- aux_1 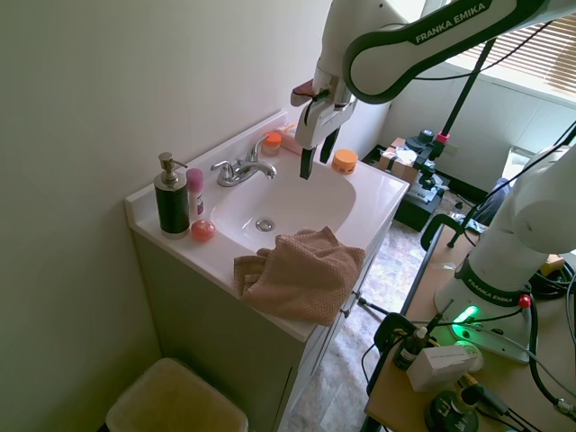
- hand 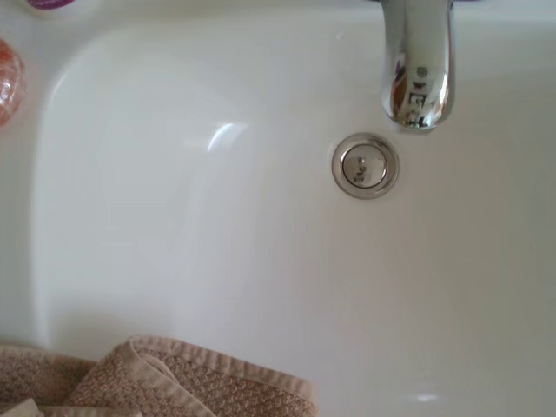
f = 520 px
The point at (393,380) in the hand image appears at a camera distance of 0.40 m.
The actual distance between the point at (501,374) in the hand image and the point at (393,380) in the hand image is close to 0.08 m.
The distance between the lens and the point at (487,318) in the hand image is 0.41 m.
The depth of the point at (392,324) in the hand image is 0.41 m.
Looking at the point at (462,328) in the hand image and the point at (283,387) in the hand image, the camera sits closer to the point at (283,387) in the hand image.
